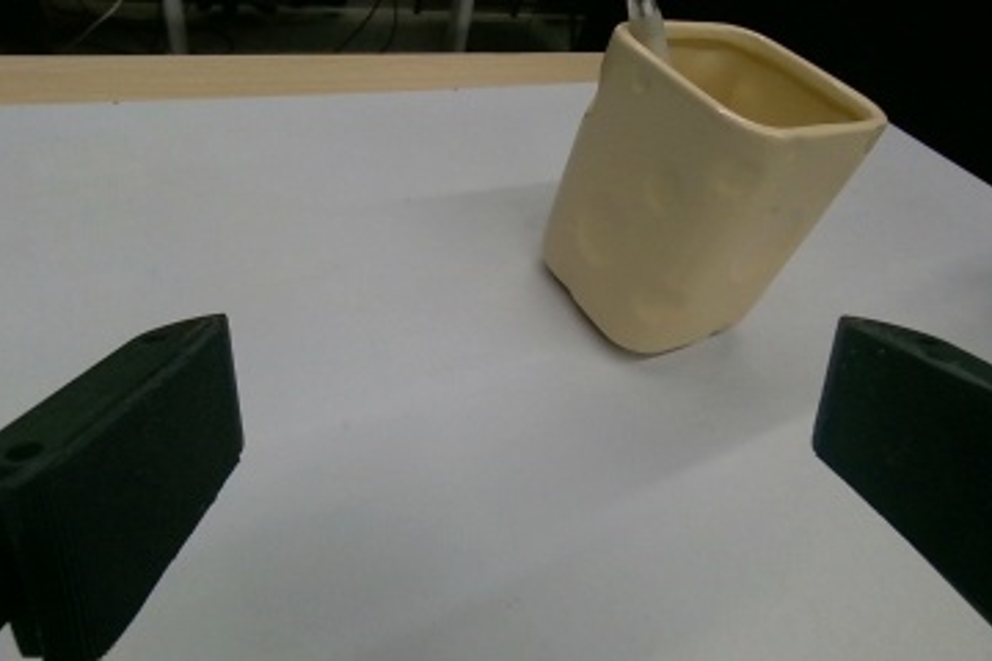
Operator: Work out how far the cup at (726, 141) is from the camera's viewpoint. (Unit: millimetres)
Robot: 187 millimetres
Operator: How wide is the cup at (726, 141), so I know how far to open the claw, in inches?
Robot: 4 inches
